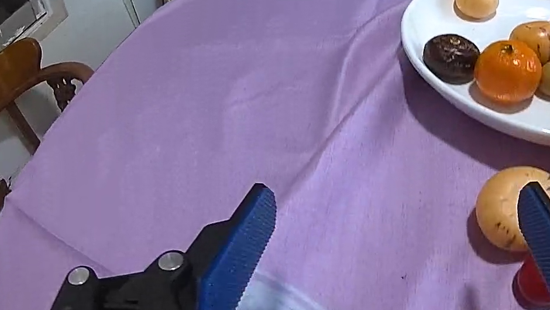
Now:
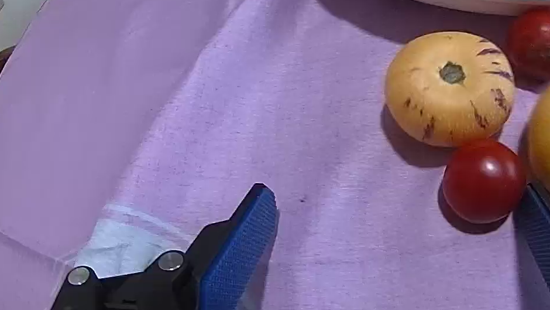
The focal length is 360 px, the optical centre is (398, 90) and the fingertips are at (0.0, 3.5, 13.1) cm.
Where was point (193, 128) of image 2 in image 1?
[316, 212]
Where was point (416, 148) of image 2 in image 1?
[495, 251]
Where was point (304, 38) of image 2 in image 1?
[402, 147]
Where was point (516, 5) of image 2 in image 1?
out of view
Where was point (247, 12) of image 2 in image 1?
[360, 121]
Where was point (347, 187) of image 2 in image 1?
[437, 270]
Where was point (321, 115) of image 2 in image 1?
[417, 213]
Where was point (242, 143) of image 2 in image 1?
[353, 228]
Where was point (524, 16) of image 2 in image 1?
out of view
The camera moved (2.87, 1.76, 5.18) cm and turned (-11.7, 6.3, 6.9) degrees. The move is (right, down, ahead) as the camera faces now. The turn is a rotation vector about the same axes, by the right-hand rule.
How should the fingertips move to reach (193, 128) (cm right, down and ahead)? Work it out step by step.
Match in image 1: (316, 212)
Lens distortion: too large to triangulate
Depth: about 13.6 cm
Right of the camera: about -8.7 cm
Down from the camera: about 1.6 cm
Offset = (right, down, depth) - fingertips = (-8.7, 1.6, 13.6) - (0.0, 3.5, 13.1) = (-8.7, -1.9, 0.5) cm
Between the fingers? no
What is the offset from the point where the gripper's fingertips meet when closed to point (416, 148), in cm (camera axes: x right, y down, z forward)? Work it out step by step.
Match in image 1: (495, 251)
Lens distortion: too large to triangulate
Depth: about 14.1 cm
Right of the camera = (x - centre x) * depth / focal length = (416 - 398) * 14.1 / 360 = 0.7 cm
Down from the camera = (y - centre y) * depth / focal length = (148 - 90) * 14.1 / 360 = 2.3 cm
Offset = (right, down, depth) - fingertips = (0.7, 2.3, 14.1) - (0.0, 3.5, 13.1) = (0.7, -1.2, 1.0) cm
Between the fingers? maybe
